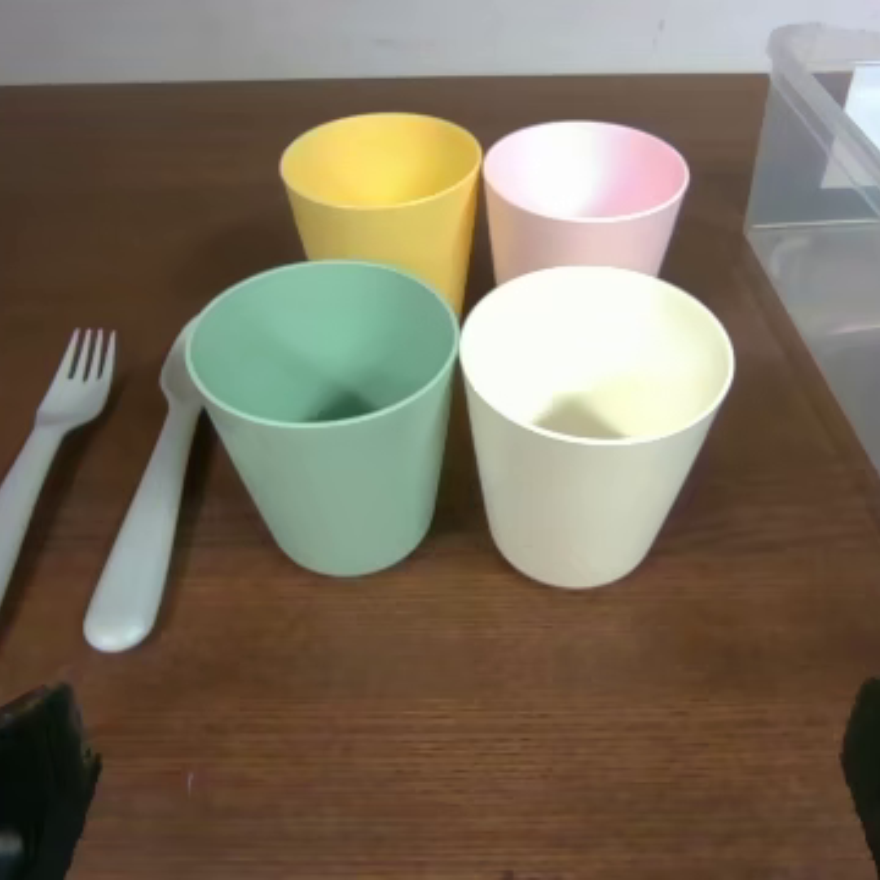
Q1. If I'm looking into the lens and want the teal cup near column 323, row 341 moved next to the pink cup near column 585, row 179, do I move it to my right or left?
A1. Left

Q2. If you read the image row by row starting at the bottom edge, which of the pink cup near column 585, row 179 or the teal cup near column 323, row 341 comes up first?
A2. The teal cup

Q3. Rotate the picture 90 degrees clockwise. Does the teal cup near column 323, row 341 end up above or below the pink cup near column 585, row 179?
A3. Above

